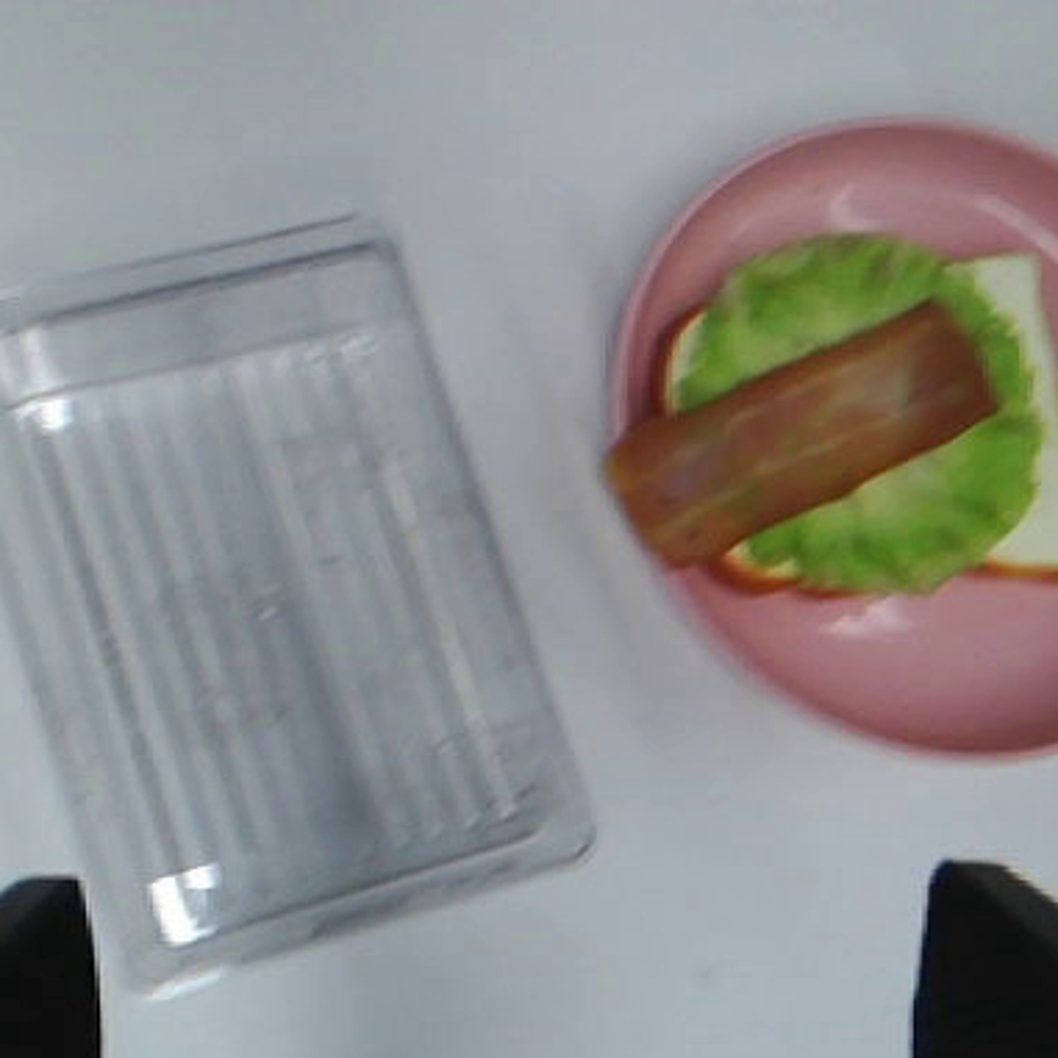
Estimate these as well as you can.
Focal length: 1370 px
Please work out how wide the pink-brown bacon slice @ (790, 442) is.
Around 0.042 meters across.
What is the longest measurement of the pink-brown bacon slice @ (790, 442)?
I'd say 0.122 meters.
